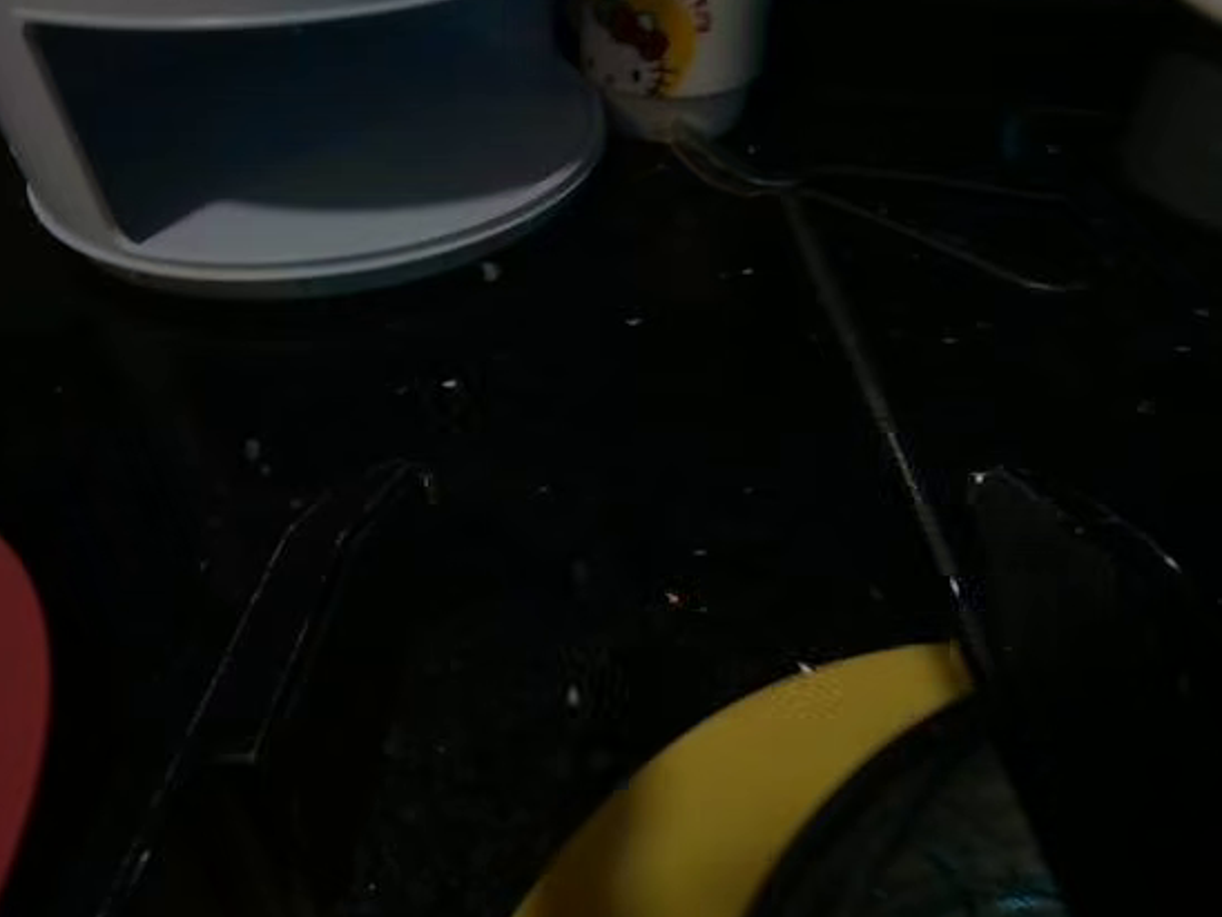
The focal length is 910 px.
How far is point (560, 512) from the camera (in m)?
0.24
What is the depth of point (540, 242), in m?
0.34
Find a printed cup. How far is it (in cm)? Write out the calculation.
Position in the image: (679, 7)
Endpoints: (576, 23), (765, 23)
Apparent span = 765 − 576 = 189 px
True span ≈ 7.9 cm
Depth = focal length × true span / apparent span = 910 × 7.9 / 189 = 38.0 cm
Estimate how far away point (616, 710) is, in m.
0.19
